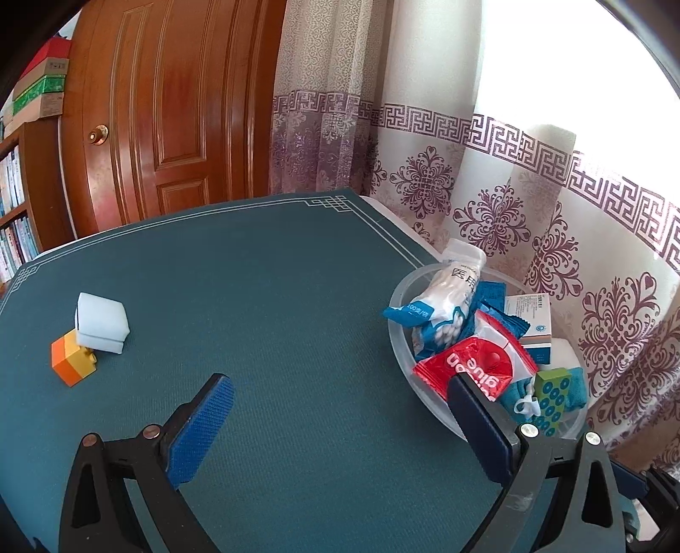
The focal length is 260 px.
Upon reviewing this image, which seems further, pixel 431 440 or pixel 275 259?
pixel 275 259

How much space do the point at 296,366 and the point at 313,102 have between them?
0.488 meters

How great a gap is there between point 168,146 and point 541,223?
3.298 ft

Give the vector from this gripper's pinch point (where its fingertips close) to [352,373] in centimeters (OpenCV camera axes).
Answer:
(0.9, 2.3, 7.0)

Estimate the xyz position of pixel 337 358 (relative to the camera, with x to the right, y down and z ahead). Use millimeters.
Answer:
(-4, 48, 210)

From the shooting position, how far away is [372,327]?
0.786 ft

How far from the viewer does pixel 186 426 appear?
0.221 ft

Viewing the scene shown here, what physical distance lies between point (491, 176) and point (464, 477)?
0.324m

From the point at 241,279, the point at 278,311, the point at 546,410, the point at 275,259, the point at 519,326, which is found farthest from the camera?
the point at 275,259

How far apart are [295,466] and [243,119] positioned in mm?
947

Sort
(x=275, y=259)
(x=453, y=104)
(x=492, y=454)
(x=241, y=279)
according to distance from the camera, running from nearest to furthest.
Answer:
(x=492, y=454)
(x=241, y=279)
(x=275, y=259)
(x=453, y=104)

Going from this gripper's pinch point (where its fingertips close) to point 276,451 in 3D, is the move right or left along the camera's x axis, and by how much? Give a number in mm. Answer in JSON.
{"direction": "left", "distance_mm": 42}

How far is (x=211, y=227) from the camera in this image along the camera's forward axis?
34.6 centimetres

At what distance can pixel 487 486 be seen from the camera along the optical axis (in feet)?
0.428

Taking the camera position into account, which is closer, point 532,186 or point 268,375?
point 268,375

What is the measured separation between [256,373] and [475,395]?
157 mm

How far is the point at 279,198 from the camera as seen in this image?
447mm

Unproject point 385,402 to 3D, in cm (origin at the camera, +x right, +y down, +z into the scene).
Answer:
(3.3, 7.7, 18.3)

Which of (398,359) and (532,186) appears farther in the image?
(532,186)

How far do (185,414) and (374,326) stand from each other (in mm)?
187

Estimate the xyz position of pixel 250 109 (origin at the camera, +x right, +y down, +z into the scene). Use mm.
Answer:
(-309, -637, 671)

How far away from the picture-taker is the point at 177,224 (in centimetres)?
34.6

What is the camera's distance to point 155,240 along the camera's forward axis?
30.7cm

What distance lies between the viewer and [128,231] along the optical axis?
32.2cm

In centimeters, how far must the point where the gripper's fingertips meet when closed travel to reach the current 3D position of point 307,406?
6.5

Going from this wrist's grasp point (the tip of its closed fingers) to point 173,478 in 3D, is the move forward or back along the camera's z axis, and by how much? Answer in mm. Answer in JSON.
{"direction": "back", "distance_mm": 80}

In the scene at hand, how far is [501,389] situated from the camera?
0.140 metres
